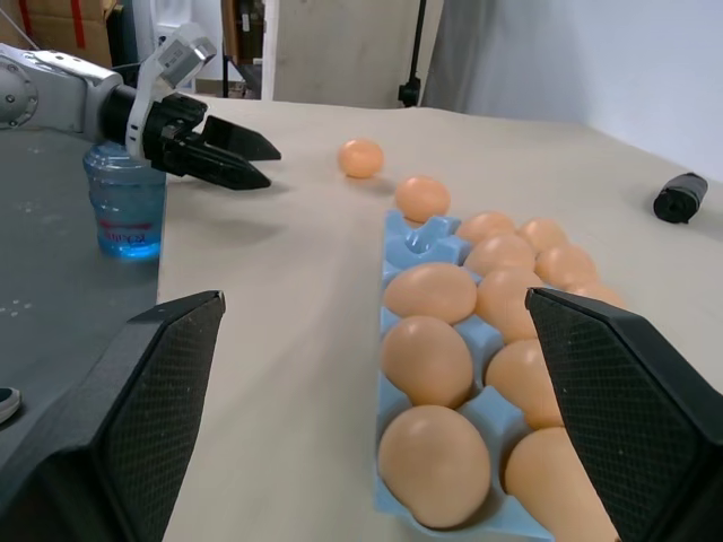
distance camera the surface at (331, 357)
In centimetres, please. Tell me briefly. 24 cm or so.
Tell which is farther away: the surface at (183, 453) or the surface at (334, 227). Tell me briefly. The more distant is the surface at (334, 227).
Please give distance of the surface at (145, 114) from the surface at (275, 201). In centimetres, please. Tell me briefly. I'd say 12 cm.
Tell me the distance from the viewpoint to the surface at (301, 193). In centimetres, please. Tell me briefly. Roughly 42 cm.
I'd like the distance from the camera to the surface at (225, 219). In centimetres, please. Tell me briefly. The depth is 36 cm.
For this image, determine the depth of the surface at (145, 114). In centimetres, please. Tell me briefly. The depth is 34 cm.
